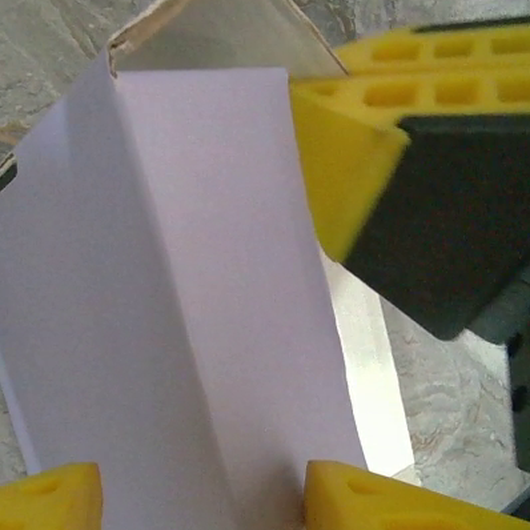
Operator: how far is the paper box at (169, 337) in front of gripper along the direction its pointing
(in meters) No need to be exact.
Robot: Roughly 0.01m
